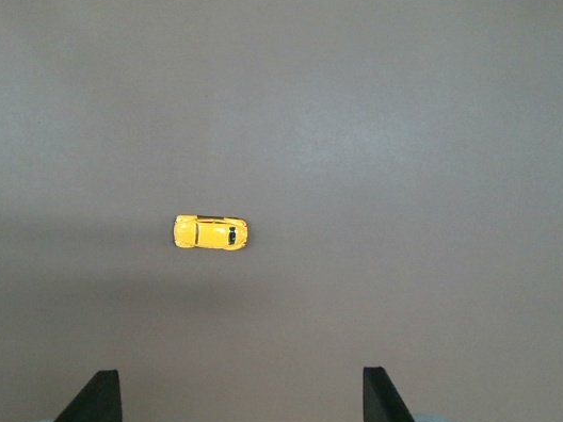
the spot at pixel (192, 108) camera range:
0.597 meters
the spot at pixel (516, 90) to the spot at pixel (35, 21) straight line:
0.696 meters
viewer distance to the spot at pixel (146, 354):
0.624 meters
